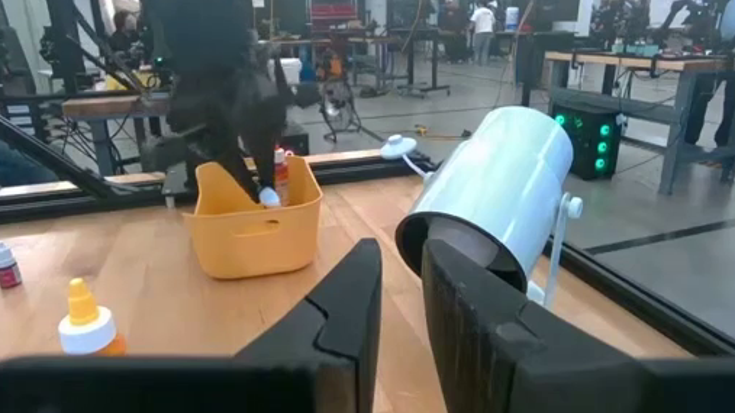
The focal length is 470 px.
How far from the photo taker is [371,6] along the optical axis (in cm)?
427.5

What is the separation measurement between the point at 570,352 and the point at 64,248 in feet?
2.054

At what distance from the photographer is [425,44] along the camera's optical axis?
4.389m

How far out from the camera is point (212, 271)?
0.469 m

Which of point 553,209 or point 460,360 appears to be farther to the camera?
point 553,209

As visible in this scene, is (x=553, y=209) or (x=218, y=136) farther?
(x=218, y=136)

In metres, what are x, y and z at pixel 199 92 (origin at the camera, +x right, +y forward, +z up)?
(-0.141, 0.388, 0.096)

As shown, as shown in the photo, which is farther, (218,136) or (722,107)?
(722,107)

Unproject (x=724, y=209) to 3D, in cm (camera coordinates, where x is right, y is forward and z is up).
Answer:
(192.9, 256.7, -1.4)

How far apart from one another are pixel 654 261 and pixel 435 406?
2100mm

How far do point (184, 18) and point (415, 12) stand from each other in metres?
4.333

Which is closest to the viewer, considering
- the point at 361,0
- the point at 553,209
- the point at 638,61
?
the point at 553,209

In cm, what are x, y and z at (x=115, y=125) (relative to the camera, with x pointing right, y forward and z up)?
(-93.0, 170.9, 30.0)

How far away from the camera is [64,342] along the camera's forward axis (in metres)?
0.254

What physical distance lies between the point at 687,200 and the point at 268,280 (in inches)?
115.18

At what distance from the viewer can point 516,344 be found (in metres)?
0.063

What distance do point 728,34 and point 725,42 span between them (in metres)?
0.087

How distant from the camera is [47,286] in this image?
1.560 feet

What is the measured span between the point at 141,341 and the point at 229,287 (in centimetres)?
9.7

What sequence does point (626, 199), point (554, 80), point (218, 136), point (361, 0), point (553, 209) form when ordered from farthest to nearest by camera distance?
1. point (361, 0)
2. point (554, 80)
3. point (626, 199)
4. point (218, 136)
5. point (553, 209)

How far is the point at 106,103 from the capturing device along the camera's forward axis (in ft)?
5.281

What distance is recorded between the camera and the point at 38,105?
5.847 ft

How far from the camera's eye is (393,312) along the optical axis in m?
0.425
